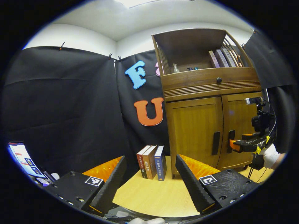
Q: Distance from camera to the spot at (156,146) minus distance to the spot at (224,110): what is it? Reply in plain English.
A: 273 mm farther.
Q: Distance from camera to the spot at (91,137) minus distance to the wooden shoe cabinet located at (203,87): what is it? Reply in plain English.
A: 317 mm farther.
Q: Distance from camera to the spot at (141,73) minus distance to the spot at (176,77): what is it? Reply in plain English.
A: 535 mm farther.
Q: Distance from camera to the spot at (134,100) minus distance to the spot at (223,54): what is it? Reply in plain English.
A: 573 mm farther.
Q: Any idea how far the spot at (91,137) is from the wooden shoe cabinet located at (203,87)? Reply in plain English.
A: That's roughly 874 mm.
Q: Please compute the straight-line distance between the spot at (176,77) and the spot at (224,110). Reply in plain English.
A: Roughly 286 mm.
